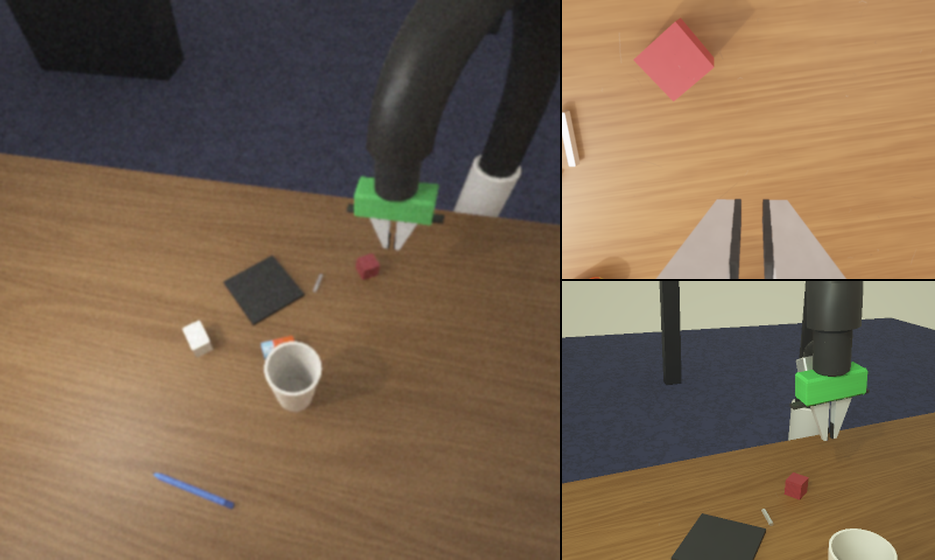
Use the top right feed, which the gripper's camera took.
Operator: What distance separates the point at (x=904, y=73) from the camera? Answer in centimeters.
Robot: About 21.3 cm from the camera.
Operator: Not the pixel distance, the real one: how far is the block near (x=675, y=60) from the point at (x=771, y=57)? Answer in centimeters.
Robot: I get 6.2 cm.
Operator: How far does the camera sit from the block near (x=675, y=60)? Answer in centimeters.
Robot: I'd estimate 16.7 cm.
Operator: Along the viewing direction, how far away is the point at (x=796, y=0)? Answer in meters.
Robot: The point at (x=796, y=0) sits about 0.189 m away.
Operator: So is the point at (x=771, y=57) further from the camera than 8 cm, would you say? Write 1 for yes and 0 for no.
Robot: 1
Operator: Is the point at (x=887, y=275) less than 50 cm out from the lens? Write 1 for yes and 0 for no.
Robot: 1
